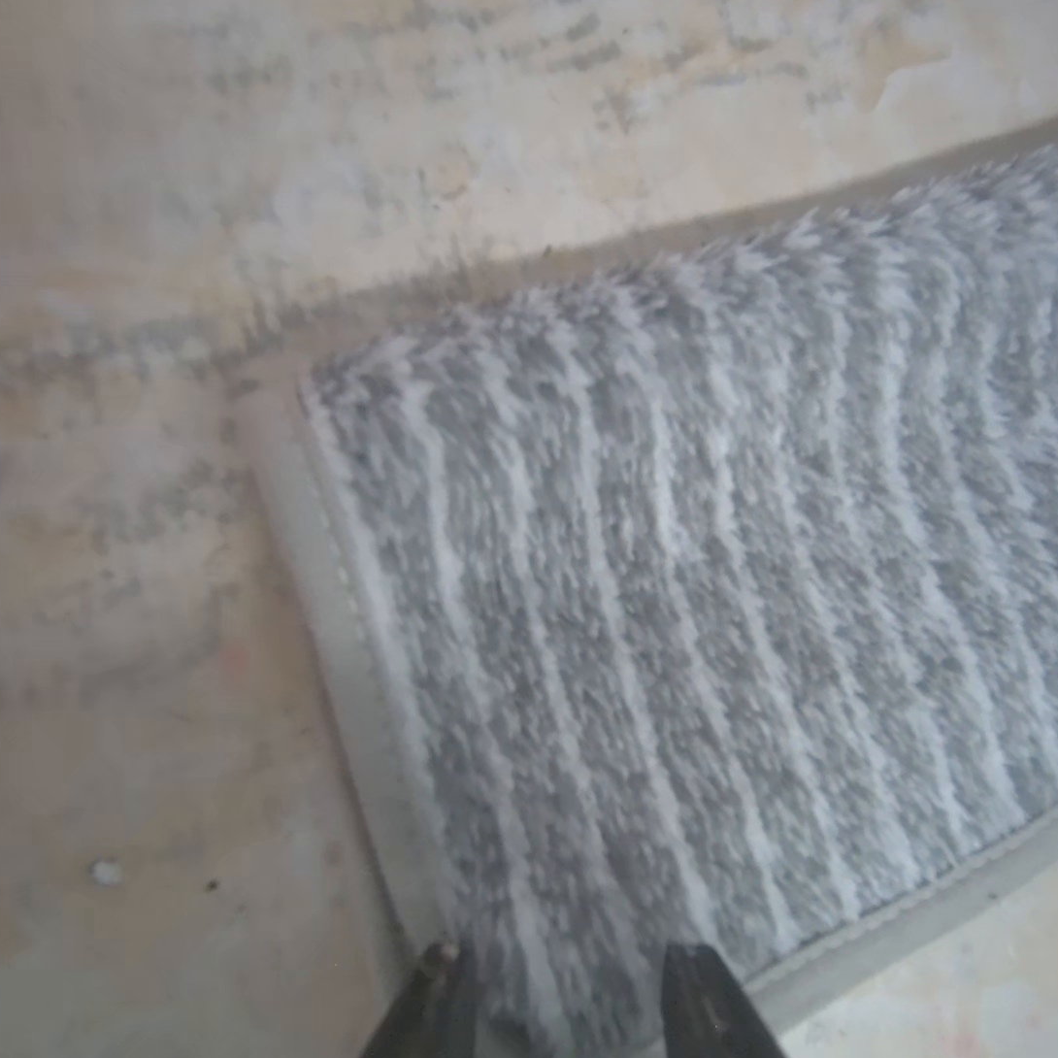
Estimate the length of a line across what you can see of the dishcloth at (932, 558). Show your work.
Real size ≈ 12.1 cm
Endpoints: (826, 220), (1032, 875)
Size in the image = sqrt((1032 - 826)^2 + (875 - 220)^2) = 687 px
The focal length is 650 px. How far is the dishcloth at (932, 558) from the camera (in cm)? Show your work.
Distance from the camera = focal length * real size / size in the image = 650 * 12.1 / 687 = 11.4 cm
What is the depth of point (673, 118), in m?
0.119
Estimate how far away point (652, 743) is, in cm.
10.5
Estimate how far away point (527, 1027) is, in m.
0.096
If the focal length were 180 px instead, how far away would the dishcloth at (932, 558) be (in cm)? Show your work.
Distance from the camera = focal length * real size / size in the image = 180 * 12.1 / 687 = 3.2 cm
